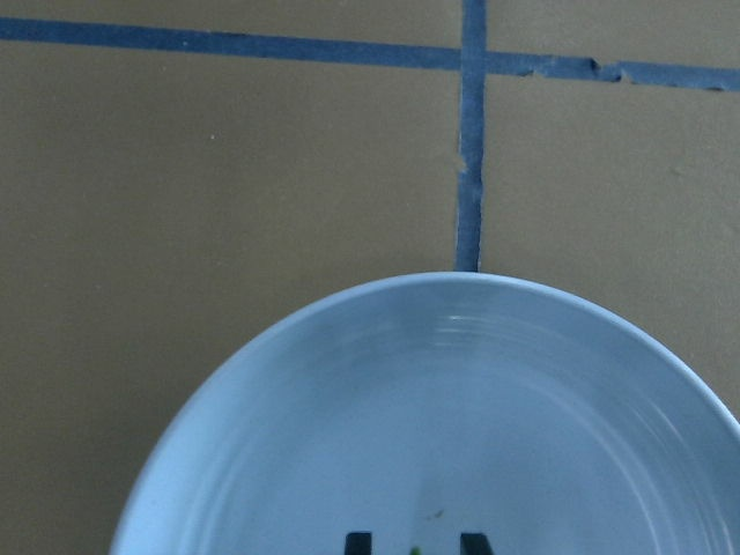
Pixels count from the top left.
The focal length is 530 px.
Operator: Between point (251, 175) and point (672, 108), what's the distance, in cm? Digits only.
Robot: 16.4
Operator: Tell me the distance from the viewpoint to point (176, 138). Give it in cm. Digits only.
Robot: 20.1
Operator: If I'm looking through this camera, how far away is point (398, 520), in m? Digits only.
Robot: 0.172
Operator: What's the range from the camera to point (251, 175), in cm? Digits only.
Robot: 19.8
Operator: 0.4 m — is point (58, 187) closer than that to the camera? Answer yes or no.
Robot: yes
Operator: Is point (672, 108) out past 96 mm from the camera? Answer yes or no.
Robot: yes
